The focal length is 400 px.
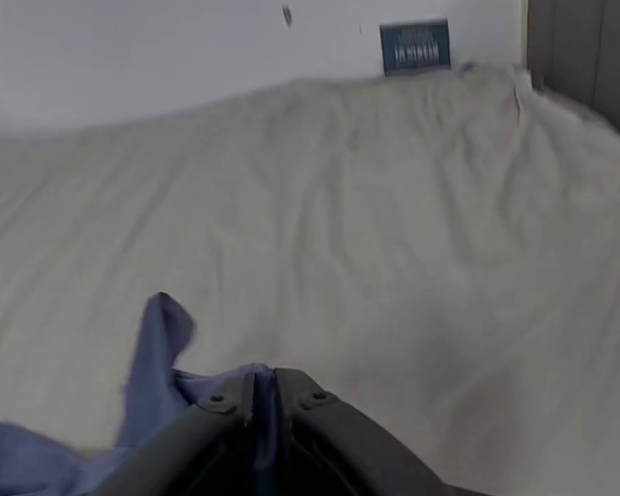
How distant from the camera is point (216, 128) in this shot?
32.56 inches

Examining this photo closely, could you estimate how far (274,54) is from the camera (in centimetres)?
92.9

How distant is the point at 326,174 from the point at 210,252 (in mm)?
219

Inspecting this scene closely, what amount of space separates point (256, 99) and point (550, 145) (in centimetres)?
66.7

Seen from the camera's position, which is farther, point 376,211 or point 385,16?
point 385,16

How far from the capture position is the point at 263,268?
19.10 inches

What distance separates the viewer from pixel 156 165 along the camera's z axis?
0.73m

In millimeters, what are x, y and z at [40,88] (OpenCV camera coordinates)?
(-837, -484, 963)

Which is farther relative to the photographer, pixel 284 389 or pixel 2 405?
pixel 2 405

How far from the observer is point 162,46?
2.969ft

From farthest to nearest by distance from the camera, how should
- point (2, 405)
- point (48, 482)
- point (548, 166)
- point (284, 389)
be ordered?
point (548, 166), point (2, 405), point (48, 482), point (284, 389)

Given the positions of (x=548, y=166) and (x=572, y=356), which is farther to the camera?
(x=548, y=166)

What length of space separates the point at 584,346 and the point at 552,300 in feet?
0.20

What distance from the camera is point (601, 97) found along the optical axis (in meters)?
0.52

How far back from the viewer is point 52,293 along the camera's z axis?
0.50 metres

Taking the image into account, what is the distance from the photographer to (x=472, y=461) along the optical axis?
11.43 inches

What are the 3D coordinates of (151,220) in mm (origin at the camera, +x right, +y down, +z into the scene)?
(-252, -41, 595)

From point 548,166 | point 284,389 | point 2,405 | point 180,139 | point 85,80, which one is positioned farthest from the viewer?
point 85,80

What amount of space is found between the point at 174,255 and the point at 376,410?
1.103 feet

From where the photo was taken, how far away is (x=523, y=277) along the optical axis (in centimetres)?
40.5

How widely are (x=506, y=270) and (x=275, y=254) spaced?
0.916 feet

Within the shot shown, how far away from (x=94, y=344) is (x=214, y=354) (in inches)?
6.32

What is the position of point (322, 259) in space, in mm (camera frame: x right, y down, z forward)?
(15, 14, 482)
